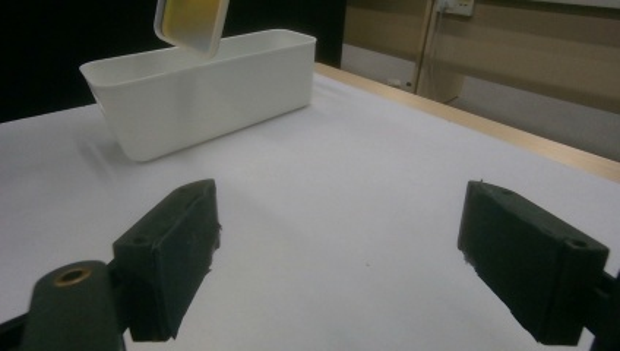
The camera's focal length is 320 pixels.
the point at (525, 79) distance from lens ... 1.406 metres.
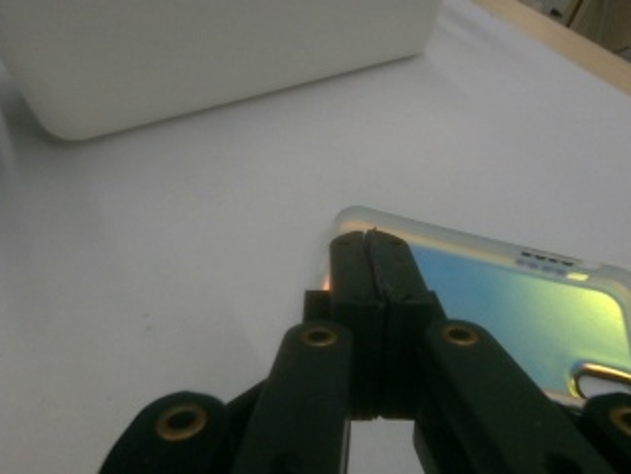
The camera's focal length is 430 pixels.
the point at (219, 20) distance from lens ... 0.221 metres.
